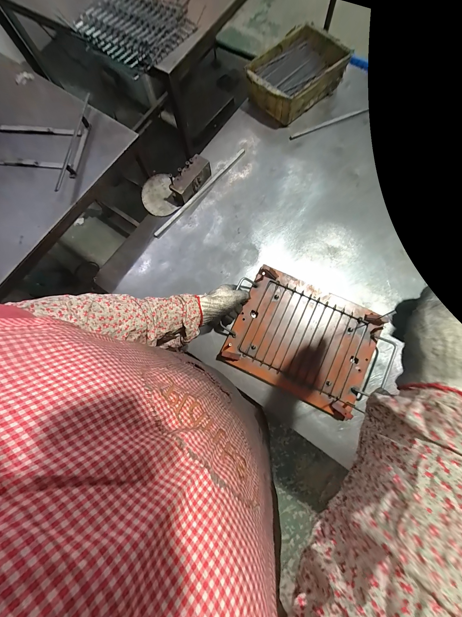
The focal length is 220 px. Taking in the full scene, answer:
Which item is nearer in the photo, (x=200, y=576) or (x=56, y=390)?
(x=200, y=576)

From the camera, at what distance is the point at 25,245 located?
472mm

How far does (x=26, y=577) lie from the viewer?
0.257 feet

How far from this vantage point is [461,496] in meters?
0.172

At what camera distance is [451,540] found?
0.530 ft

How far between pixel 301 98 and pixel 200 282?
22.44 inches

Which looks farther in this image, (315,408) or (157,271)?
(157,271)

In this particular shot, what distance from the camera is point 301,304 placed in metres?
0.529

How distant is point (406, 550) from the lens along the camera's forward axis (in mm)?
164

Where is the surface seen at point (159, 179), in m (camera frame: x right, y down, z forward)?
(-0.194, -0.349, 0.613)

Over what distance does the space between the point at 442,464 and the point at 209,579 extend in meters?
0.199

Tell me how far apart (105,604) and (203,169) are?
0.697m

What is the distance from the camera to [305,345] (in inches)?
20.15

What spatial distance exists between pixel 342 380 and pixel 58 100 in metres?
1.011

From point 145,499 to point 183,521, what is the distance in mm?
25

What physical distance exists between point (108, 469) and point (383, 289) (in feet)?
2.011

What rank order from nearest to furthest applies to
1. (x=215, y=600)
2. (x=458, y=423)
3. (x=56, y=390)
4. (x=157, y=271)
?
(x=215, y=600) < (x=56, y=390) < (x=458, y=423) < (x=157, y=271)

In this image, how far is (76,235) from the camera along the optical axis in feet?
4.695

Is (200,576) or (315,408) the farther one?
(315,408)

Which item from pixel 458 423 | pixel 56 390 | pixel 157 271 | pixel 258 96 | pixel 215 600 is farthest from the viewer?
pixel 258 96

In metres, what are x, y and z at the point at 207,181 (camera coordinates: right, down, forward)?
(-0.065, -0.351, 0.627)

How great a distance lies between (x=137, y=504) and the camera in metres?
0.118

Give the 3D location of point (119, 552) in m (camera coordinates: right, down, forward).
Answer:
(-0.049, 0.107, 0.097)
